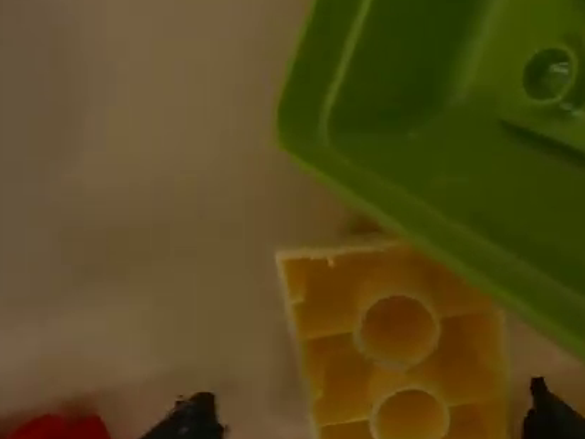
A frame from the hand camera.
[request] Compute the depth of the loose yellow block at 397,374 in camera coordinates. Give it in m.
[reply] About 0.087m.
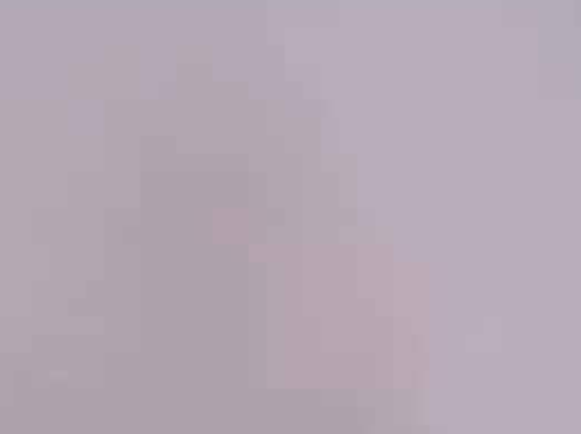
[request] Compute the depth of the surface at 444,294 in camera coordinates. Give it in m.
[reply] About 0.250m.
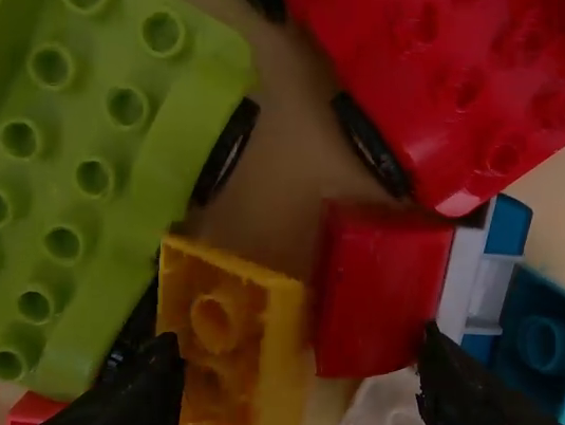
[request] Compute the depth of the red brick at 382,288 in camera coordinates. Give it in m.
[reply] About 0.088m.
